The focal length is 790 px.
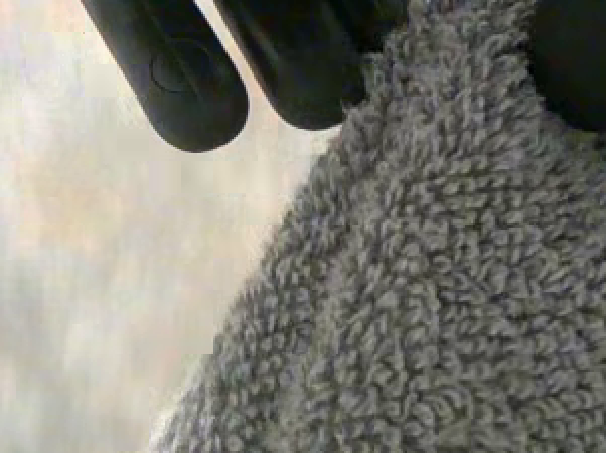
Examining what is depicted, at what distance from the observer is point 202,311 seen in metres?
0.543

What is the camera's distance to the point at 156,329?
0.543 meters

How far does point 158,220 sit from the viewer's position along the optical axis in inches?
21.52

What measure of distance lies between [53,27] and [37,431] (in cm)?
26.6

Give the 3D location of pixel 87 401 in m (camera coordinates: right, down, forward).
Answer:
(-0.135, 0.110, 0.542)

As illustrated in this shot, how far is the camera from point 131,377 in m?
0.542

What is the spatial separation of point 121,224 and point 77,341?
7.9 cm

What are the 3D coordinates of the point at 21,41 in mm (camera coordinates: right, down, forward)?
(-191, -127, 555)

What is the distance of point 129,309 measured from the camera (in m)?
0.544

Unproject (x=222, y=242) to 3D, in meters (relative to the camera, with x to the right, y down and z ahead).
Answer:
(-0.052, 0.010, 0.544)

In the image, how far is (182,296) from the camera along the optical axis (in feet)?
1.782

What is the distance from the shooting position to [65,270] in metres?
0.546

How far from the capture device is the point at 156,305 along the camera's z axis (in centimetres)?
54.4

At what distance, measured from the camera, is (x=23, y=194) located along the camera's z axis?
1.805 feet

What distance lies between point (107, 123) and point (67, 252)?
0.291 ft
